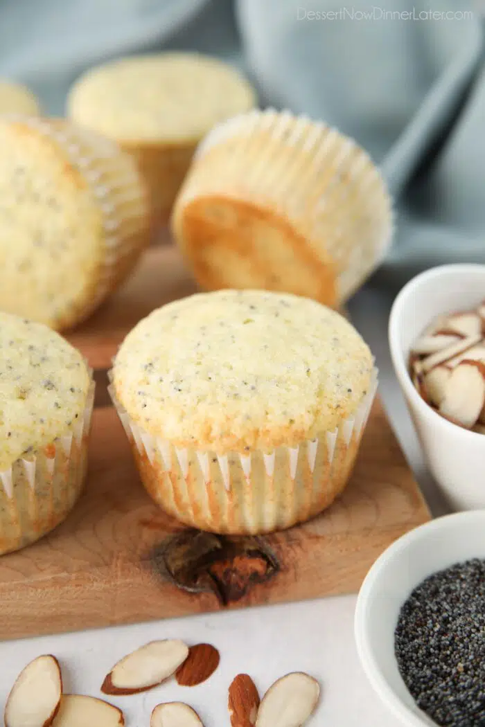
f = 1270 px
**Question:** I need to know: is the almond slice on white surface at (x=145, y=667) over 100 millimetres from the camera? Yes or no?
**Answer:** Yes.

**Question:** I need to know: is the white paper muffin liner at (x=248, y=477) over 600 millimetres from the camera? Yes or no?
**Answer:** No.

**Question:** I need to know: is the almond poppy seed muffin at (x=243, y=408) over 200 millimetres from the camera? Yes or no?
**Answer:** Yes.

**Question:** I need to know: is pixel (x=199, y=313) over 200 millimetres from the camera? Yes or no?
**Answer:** Yes.

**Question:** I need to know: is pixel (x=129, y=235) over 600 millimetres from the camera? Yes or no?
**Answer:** No.

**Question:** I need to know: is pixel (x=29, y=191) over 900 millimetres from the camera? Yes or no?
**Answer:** No.

